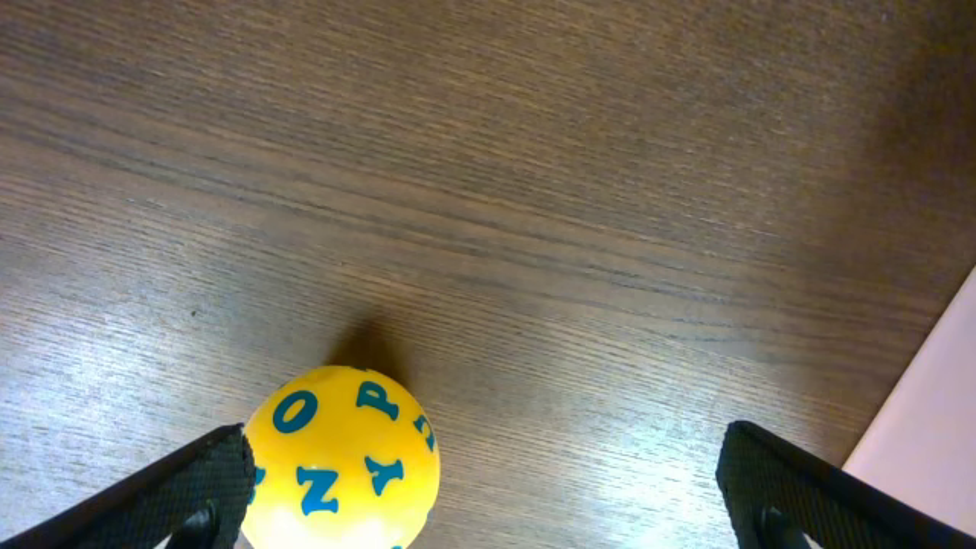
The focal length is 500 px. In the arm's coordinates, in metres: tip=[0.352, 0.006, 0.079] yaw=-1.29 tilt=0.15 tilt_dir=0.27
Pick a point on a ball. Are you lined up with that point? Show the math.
Ball: pixel (340, 432)
Where the gripper would land: (487, 292)
Offset right in the image ≈ -0.042 m
Offset up in the image ≈ -0.025 m
Image right, in the arm's axes = (cos(yaw), sin(yaw)) = (cos(-1.29), sin(-1.29)) = (0.277, -0.961)
Image up, in the arm's axes = (-sin(yaw), cos(yaw)) = (0.961, 0.277)
Move = offset right · image right + offset up · image up = -0.042 · (0.277, -0.961) + (-0.025) · (0.961, 0.277) = (-0.036, 0.033) m
New position = tip + move = (0.352, 0.006) + (-0.036, 0.033) = (0.316, 0.039) m
Length of the move = √((-0.036)² + 0.033²) = 0.049 m
Lined up (within 0.02 m)? 0.049 ≥ 0.02, so no
